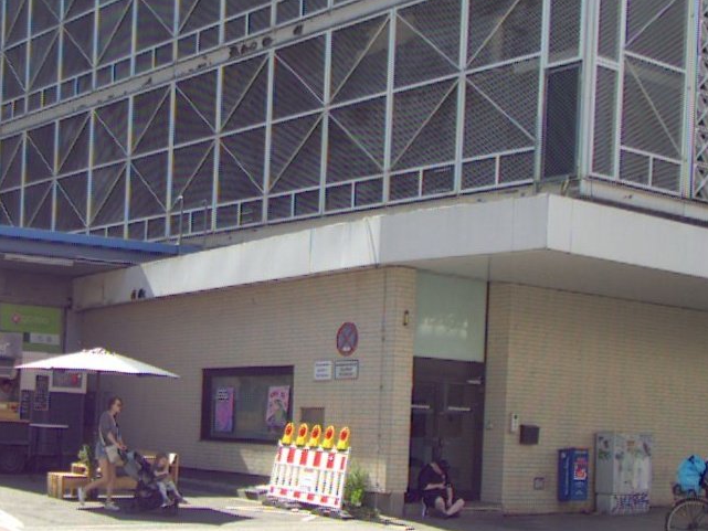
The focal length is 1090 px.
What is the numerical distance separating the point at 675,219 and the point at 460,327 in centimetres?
373

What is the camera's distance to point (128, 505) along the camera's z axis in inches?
624

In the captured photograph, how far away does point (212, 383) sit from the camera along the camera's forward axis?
854 inches

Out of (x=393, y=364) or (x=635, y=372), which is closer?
(x=393, y=364)

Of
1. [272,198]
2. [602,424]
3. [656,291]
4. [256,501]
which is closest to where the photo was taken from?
[256,501]

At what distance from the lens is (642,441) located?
21646mm

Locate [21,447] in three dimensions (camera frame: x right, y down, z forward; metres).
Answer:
(-7.04, 3.64, 22.22)

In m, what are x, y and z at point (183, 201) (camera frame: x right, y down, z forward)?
(-4.11, -1.53, 26.46)

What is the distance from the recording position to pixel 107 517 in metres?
14.2

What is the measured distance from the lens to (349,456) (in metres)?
18.4

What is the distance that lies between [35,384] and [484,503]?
961 centimetres

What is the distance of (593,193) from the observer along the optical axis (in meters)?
20.4

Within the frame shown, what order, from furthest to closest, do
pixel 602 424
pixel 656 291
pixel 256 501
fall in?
pixel 656 291
pixel 602 424
pixel 256 501

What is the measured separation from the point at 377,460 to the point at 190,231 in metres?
9.96

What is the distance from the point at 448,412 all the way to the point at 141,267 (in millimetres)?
7121

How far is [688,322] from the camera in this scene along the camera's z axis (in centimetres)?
2339

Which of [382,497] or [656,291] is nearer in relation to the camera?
[382,497]

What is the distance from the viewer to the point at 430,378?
1936cm

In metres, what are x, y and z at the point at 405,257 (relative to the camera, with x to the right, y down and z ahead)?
(0.77, -0.10, 18.38)

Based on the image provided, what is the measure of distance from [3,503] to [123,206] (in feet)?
45.2

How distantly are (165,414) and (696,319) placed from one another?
426 inches

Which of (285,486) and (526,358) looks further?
(526,358)

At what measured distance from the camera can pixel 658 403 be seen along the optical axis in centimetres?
2273
